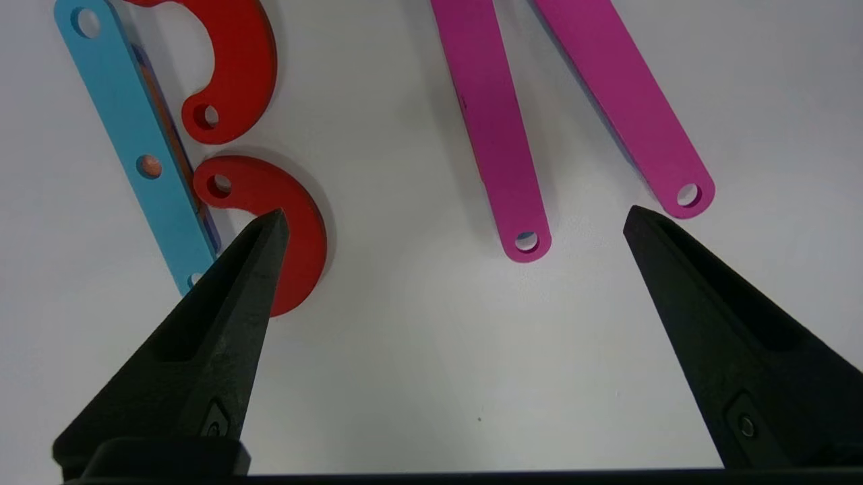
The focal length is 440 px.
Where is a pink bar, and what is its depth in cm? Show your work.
Pixel: (504, 174)
Opposite edges: (469, 134), (521, 120)
Apparent span = sqrt((521 - 469)^2 + (134 - 120)^2) = 54 px
Physical span: about 2.0 cm
Depth = focal length * physical span / apparent span = 440 * 2.0 / 54 = 16.3 cm
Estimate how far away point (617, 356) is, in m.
0.21
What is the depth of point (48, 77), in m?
0.17
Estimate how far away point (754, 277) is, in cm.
19.0
